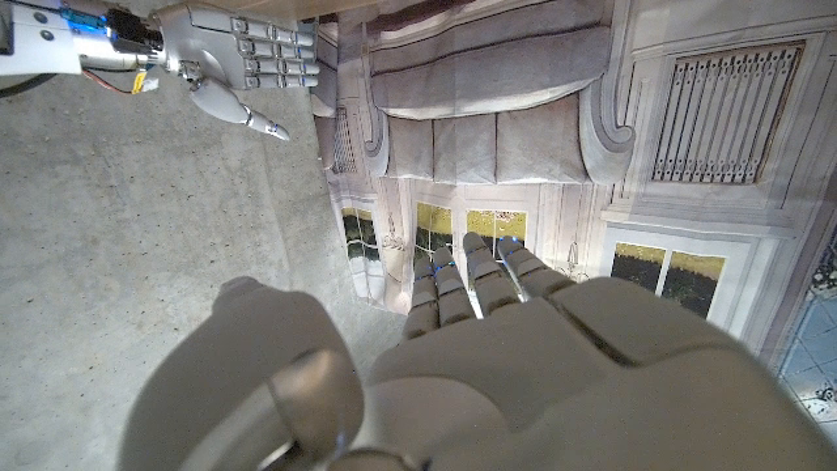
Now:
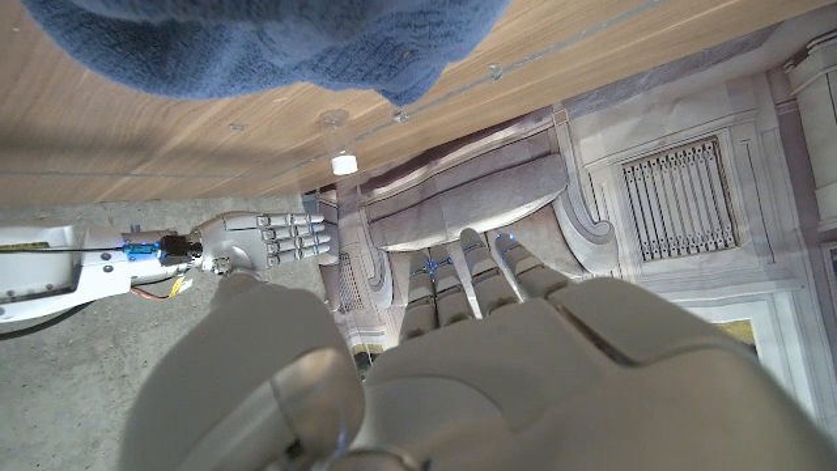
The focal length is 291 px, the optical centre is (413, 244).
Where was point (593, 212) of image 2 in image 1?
[620, 113]
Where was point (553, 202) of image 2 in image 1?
[582, 91]
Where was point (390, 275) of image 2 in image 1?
[388, 142]
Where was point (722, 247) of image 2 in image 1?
[738, 182]
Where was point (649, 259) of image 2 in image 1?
[657, 179]
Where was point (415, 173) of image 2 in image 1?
[433, 19]
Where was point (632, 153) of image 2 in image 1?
[695, 45]
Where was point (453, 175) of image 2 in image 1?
[476, 33]
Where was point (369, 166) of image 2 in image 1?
[379, 1]
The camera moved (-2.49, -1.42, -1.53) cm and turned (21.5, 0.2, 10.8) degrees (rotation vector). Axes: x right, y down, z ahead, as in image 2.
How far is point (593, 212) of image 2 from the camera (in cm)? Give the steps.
In image 1: (620, 113)
Lens distortion: small, but non-square pixels can throw off triangulation
Depth by eye: about 60.6 cm
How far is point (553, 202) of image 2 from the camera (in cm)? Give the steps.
In image 1: (582, 91)
Lens distortion: small, but non-square pixels can throw off triangulation
Depth by eye: about 63.8 cm
